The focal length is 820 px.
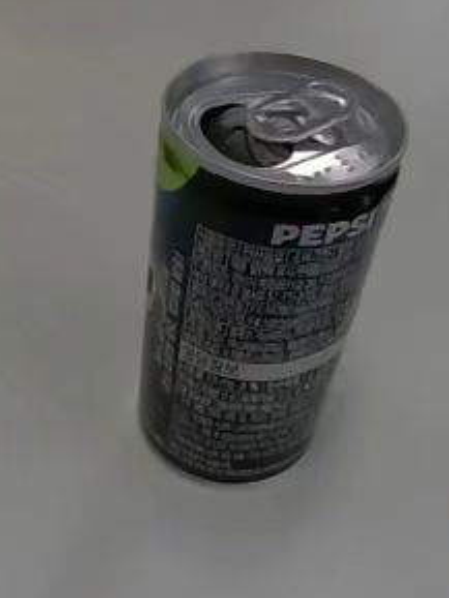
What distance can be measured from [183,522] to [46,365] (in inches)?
2.63

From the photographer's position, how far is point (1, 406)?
0.234 m

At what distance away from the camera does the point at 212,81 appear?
178 mm

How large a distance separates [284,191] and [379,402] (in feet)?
0.384

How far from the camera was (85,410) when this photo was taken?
237 millimetres

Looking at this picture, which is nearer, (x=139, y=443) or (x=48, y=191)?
(x=139, y=443)

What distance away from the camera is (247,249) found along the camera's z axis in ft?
0.539

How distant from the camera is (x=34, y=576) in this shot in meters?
0.199

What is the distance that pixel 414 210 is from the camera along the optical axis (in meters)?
0.328

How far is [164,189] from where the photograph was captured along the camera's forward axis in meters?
0.172

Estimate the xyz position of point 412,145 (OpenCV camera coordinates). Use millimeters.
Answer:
(83, -68, 363)

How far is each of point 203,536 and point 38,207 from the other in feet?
0.480

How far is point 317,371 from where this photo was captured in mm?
199

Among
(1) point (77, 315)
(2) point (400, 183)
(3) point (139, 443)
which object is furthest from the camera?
(2) point (400, 183)

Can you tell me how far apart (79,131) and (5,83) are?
5.0 cm

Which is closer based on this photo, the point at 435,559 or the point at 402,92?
the point at 435,559

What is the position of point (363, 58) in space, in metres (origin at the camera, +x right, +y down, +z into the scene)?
(0.070, -0.122, 0.416)

